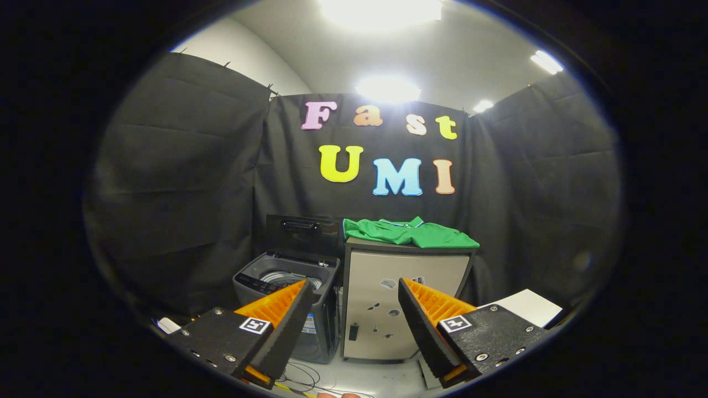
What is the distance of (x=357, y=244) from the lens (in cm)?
46.1

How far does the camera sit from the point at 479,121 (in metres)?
1.136

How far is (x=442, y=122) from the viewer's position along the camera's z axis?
1254 millimetres

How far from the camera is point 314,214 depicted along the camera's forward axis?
1.227 metres

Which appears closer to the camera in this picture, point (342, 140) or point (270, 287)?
point (270, 287)

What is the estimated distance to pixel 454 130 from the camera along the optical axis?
1.247 metres

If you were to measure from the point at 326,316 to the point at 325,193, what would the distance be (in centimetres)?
92.1

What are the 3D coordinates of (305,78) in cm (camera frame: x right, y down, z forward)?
(-83.3, -229.7, 205.1)

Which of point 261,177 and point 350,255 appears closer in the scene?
point 350,255

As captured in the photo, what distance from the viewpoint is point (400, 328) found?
51.0 centimetres

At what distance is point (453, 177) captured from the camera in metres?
1.225

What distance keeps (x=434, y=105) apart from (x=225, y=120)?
163.4cm

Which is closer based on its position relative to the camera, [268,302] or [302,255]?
[268,302]

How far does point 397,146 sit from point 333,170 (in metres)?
0.511

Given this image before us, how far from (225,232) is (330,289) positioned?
788mm

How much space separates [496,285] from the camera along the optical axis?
0.806 m

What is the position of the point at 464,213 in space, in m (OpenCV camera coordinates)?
(0.808, 0.058, 1.222)
